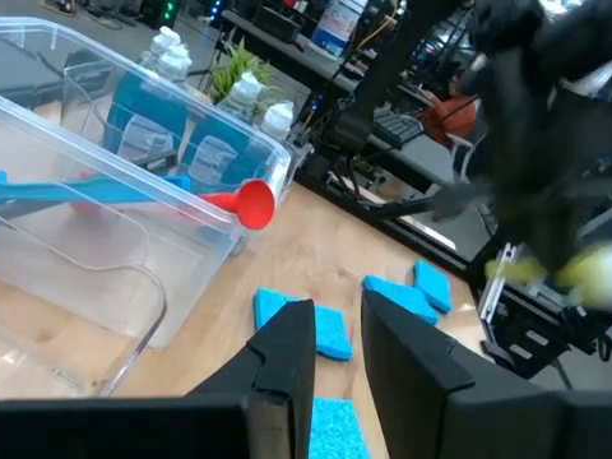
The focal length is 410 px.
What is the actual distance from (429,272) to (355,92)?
320 millimetres

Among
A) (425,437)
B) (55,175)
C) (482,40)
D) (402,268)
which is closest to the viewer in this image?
(425,437)

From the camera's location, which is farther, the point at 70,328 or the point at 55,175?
the point at 70,328

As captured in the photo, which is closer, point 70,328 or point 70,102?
point 70,328

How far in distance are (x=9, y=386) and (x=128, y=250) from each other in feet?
0.359

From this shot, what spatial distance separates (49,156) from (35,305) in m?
0.129

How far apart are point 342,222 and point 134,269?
48.0 cm

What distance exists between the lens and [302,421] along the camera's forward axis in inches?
2.93

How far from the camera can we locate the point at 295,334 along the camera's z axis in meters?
0.080

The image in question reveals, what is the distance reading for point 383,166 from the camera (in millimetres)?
1137

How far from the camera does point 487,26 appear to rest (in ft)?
1.244

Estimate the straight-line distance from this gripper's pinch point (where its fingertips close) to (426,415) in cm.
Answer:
4.7

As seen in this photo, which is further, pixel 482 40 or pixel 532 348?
pixel 532 348

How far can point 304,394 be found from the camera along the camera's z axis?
2.88 inches

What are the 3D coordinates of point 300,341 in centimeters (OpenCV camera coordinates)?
(-0.1, 2.1, 7.6)

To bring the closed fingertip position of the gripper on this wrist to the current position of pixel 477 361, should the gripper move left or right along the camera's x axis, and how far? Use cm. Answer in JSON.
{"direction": "right", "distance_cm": 2.1}

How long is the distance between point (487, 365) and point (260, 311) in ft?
1.159

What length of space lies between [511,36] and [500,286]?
0.482 m

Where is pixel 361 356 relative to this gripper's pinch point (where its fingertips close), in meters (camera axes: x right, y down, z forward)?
(0.053, 0.118, 0.341)

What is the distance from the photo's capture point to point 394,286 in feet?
1.931

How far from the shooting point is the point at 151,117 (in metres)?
0.426

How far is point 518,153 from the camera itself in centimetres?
34.7

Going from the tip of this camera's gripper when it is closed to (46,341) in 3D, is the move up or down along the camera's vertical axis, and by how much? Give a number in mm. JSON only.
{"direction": "down", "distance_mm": 59}

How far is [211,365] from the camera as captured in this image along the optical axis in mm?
342

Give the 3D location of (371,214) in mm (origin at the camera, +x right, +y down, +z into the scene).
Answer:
(122, -27, 777)

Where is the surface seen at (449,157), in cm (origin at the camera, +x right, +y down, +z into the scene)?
(48.5, -24.4, 141.2)

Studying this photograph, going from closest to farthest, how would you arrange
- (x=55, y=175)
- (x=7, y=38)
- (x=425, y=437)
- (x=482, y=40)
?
1. (x=425, y=437)
2. (x=55, y=175)
3. (x=7, y=38)
4. (x=482, y=40)
